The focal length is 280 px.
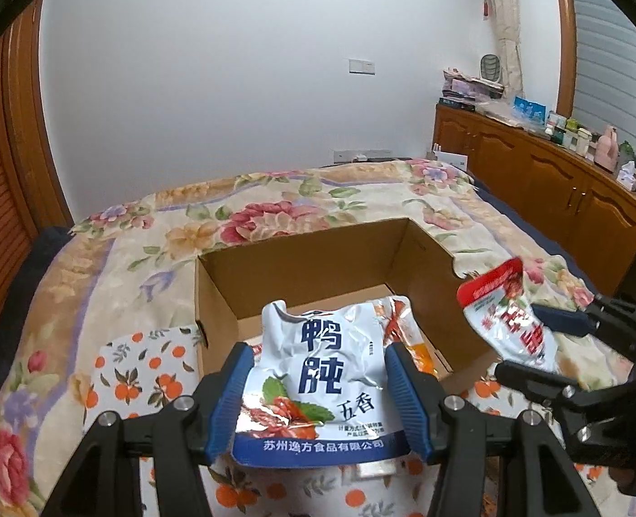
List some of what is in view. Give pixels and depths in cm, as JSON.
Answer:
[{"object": "open cardboard box", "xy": [314, 266], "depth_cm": 39.6}, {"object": "blue pouch", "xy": [319, 380], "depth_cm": 10.3}, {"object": "orange-print cloth", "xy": [142, 370], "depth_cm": 31.7}]

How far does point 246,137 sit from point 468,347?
62.04 inches

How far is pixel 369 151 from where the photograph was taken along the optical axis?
5.843 feet

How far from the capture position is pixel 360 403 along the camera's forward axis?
0.101 meters

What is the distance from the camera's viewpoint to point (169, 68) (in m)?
1.092

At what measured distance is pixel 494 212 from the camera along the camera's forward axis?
78.4cm

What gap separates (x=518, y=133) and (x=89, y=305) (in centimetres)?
183.3

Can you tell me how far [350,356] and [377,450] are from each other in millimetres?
41

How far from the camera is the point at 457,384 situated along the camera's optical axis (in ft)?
0.772

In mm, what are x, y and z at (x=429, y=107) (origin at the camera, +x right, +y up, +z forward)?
(789, 1090, 1669)

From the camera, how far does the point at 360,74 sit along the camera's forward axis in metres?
1.440

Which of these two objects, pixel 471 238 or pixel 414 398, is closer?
pixel 414 398

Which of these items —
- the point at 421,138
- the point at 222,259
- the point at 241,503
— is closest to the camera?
the point at 241,503

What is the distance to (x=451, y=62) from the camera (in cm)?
146.5

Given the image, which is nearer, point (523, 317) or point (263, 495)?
point (523, 317)

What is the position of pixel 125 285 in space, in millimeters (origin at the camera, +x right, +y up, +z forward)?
(-405, -50, 481)

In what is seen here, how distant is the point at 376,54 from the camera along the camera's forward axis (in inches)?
53.99

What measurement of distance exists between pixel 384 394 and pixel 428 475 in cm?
23.0
